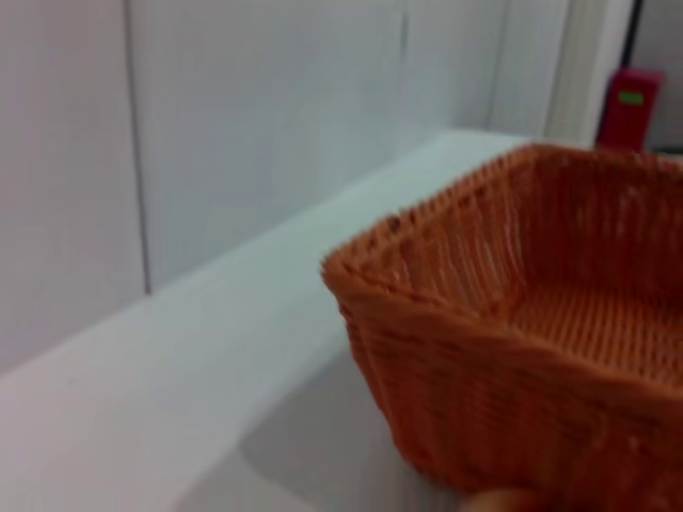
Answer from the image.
**Quick check: how far is the spot at pixel (289, 441) from the spot at pixel (329, 90), in cm?**
Straight-line distance, the spot at pixel (289, 441) to the spot at pixel (329, 90): 43.9 centimetres.

**Work out how far the spot at pixel (576, 198) is from the camera's viewpoint. In cm, please.**
Looking through the camera, the spot at pixel (576, 198) is about 59.3 centimetres away.

**please estimate depth for the basket located at (535, 321)
In cm, please.**
From the lens, the basket located at (535, 321) is about 54.4 centimetres away.

**Is the spot at pixel (263, 152) farther from the camera than the spot at pixel (90, 261), or is it the other way around?**
Of the spot at pixel (263, 152) and the spot at pixel (90, 261), the one with the larger depth is the spot at pixel (263, 152).

**If you measured from the camera, would the spot at pixel (499, 52) or the spot at pixel (329, 90) be closer?**
Of the spot at pixel (499, 52) and the spot at pixel (329, 90), the camera is closer to the spot at pixel (329, 90).

**Measure the spot at pixel (45, 476) to the basket located at (535, 321), straight line. In cm, please.**
As the crow flies, the spot at pixel (45, 476) to the basket located at (535, 321) is 38.0 centimetres.

**Along the viewing direction, how far away is the spot at pixel (45, 476), in cm?**
From the lens, the spot at pixel (45, 476) is about 38.0 centimetres away.

